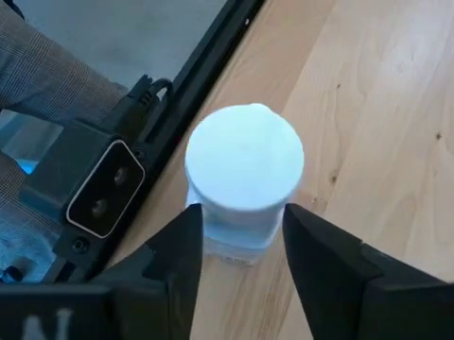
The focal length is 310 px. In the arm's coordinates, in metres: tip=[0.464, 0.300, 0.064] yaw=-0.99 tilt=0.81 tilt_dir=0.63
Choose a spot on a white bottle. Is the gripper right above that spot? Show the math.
White bottle: at (244, 179)
Where the gripper would land: (247, 222)
Error right in the picture ≈ -0.001 m
Error up in the picture ≈ 0.011 m
Picture right, in the arm's axes = (cos(yaw), sin(yaw)) = (cos(-0.99), sin(-0.99)) = (0.549, -0.836)
Picture up, in the arm's axes = (-sin(yaw), cos(yaw)) = (0.836, 0.549)
Move = error right * picture right + error up * picture up = -0.001 * (0.549, -0.836) + 0.011 * (0.836, 0.549) = (0.009, 0.007) m
New position = tip + move = (0.464, 0.300) + (0.009, 0.007) = (0.473, 0.307) m
Distance to move = sqrt(0.009^2 + 0.007^2) = 0.011 m
Lined up (within 0.02 m)? 0.011 < 0.02, so yes
